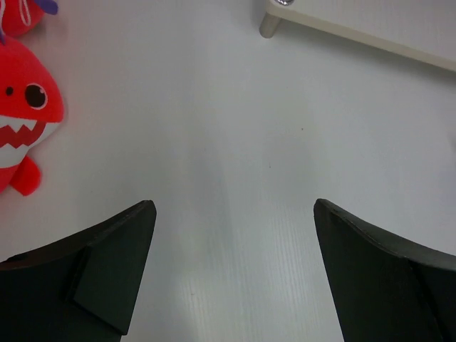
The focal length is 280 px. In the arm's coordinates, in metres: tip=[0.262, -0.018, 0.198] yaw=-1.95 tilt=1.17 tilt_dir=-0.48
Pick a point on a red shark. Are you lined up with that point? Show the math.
Red shark: at (21, 114)
Where the gripper would land if it went straight down: (200, 232)
Gap right in the picture ≈ -0.169 m
Gap up in the picture ≈ 0.094 m
Picture right, in the arm's axes = (cos(yaw), sin(yaw)) = (cos(-1.95), sin(-1.95)) = (-0.370, -0.929)
Picture up, in the arm's axes = (-sin(yaw), cos(yaw)) = (0.929, -0.370)
Move = gap right × picture right + gap up × picture up = -0.169 × (-0.370, -0.929) + 0.094 × (0.929, -0.370) = (0.150, 0.122) m
Goal = tip + move = (0.262, -0.018) + (0.150, 0.122) = (0.412, 0.104) m
Length of the move = √(0.150² + 0.122²) = 0.193 m
Lined up (within 0.02 m)? 0.193 ≥ 0.02, so no
